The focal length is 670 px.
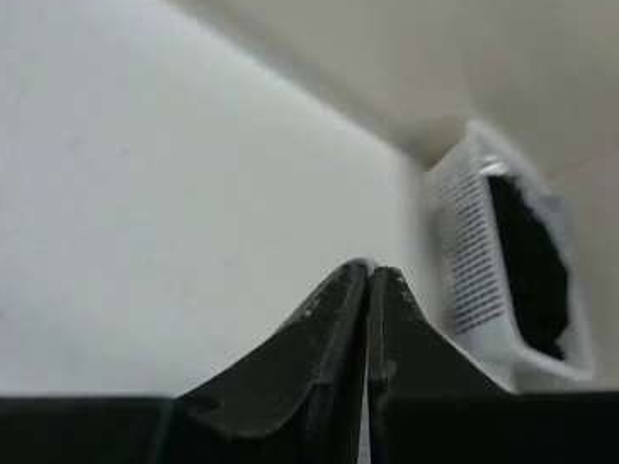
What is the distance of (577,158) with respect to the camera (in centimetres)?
101.2

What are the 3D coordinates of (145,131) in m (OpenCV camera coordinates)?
(-0.139, -0.086, 0.586)

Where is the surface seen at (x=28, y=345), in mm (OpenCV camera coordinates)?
(-179, 73, 450)

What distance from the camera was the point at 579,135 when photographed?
0.955 meters

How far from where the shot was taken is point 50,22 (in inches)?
21.76

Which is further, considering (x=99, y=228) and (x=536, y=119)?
(x=536, y=119)

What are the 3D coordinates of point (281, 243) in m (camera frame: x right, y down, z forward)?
(-0.026, 0.011, 0.660)

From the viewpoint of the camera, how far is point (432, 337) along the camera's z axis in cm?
9.9

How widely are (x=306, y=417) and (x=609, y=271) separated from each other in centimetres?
98.0

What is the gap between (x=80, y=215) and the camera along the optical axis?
0.511 metres

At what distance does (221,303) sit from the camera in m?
0.579

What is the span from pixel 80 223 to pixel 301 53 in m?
0.382

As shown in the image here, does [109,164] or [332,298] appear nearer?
[332,298]

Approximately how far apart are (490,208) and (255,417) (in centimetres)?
84.7

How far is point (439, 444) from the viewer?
0.032m

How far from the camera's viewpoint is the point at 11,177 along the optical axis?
1.586 feet

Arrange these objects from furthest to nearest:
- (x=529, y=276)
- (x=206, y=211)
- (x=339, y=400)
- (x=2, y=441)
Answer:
1. (x=529, y=276)
2. (x=206, y=211)
3. (x=339, y=400)
4. (x=2, y=441)

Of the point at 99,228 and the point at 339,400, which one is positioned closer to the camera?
the point at 339,400

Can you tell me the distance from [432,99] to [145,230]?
0.480 meters

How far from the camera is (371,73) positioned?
0.836 meters

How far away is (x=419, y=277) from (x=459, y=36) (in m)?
0.300

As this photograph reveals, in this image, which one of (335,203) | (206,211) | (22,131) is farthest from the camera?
(335,203)

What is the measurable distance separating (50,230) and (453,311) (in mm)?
527
